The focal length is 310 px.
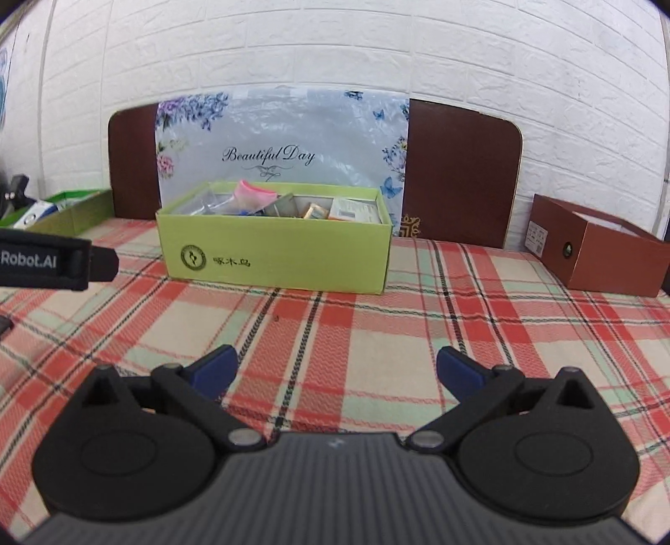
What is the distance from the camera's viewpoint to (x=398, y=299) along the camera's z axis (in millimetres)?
349

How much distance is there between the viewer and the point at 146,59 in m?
0.45

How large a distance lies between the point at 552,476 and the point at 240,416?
20.3 cm

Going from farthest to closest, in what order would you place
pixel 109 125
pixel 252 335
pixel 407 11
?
pixel 109 125 → pixel 407 11 → pixel 252 335

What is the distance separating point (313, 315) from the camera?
0.31 meters

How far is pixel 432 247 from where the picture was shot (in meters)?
0.48

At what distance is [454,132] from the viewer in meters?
0.45

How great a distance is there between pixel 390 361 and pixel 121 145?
0.67 metres

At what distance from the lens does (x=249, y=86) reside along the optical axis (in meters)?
0.47

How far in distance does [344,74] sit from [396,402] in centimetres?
48.8

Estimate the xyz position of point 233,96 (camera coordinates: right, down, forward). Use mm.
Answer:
(-178, -304, 462)

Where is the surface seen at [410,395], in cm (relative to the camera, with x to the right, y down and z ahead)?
(5.9, 9.7, 22.5)

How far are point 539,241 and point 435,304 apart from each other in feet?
0.93

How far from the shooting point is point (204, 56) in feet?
1.47

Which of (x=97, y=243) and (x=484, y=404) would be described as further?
(x=97, y=243)

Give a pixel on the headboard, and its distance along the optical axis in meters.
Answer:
[461, 176], 0.478 meters

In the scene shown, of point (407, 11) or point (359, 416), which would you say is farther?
point (407, 11)

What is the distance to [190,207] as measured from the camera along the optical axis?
1.301 feet
